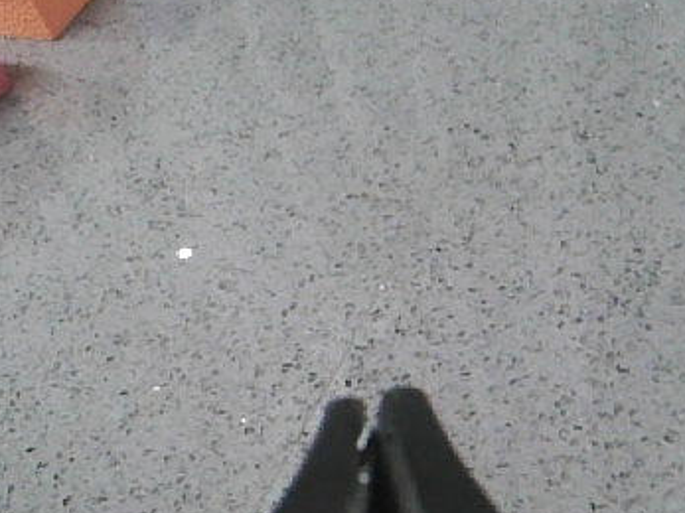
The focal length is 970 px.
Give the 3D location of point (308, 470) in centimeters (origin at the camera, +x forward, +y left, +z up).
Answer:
(9.6, 0.3, -2.1)

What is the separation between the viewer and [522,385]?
296mm

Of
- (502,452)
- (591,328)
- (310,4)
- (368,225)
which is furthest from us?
(310,4)

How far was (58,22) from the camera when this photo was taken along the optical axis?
48.3cm

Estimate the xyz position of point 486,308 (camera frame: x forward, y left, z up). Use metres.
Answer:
(0.318, -0.047, -0.017)

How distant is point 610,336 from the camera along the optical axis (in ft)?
0.99

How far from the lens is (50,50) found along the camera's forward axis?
1.568ft

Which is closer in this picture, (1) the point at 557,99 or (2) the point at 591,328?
(2) the point at 591,328

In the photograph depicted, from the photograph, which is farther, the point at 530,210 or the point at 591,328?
the point at 530,210

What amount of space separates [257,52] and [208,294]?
0.473ft

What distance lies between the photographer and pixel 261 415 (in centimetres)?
30.8

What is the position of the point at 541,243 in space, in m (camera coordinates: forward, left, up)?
(0.332, -0.068, 0.004)

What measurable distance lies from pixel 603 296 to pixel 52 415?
183mm

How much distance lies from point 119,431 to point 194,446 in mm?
27

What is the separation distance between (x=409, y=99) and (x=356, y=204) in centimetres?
6.1

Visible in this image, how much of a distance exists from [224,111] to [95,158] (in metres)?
0.06

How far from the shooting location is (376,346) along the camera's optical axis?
1.040ft

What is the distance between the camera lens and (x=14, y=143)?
43.2 centimetres

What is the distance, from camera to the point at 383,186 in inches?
14.43

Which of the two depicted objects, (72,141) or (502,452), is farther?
(72,141)

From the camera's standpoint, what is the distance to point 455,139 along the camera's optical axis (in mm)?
377

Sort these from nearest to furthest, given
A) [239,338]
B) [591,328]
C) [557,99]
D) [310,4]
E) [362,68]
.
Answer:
[591,328] → [239,338] → [557,99] → [362,68] → [310,4]

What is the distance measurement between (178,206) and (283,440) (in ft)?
0.40
